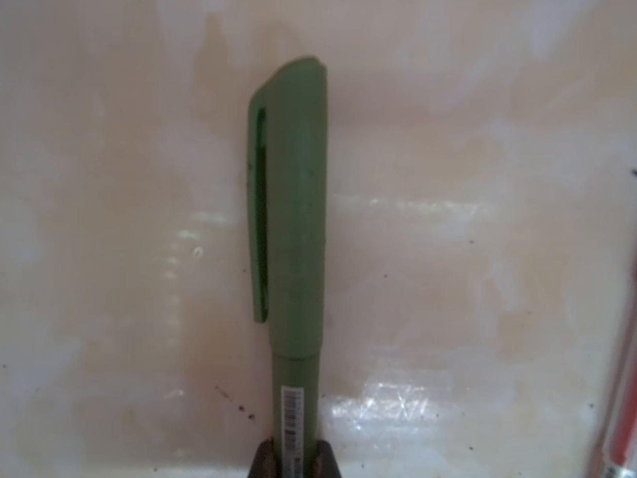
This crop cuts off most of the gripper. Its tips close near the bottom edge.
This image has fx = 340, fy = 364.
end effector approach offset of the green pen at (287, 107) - 13 mm
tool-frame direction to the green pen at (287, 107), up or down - up
